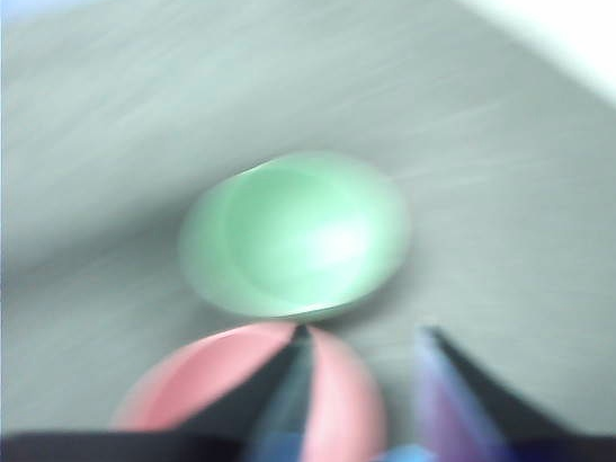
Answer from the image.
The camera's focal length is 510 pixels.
After a 14 cm push forward along its pointing axis, is the end effector still shy of the green bowl near x=293, y=233? Answer yes or no. -> Yes
Relative to the hand, does the green bowl near x=293, y=233 fall on the left or right? Use a full sentence. -> From the hand's current position, the green bowl near x=293, y=233 is to the left.
